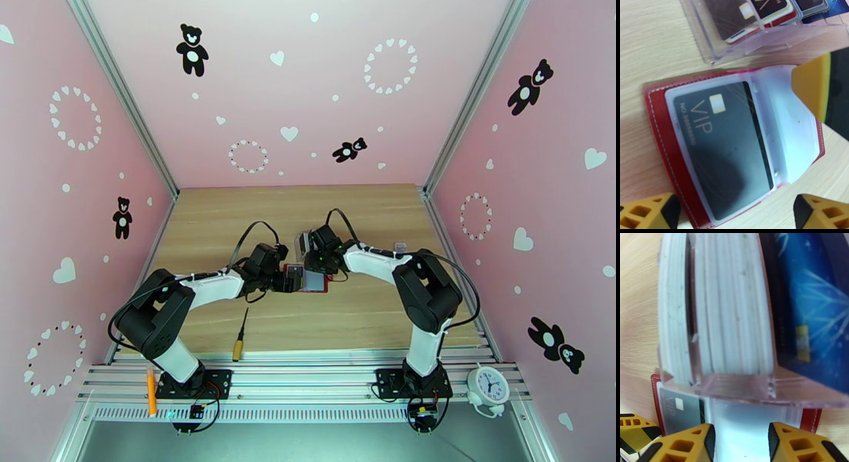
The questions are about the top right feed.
> how far to the card holder at (x=661, y=129) from the fingertips
Roughly is fine.
Approx. 0.06 metres
> Which one, up or down in the camera frame, makes the tool point straight at the black VIP credit card at (x=725, y=149)?
Up
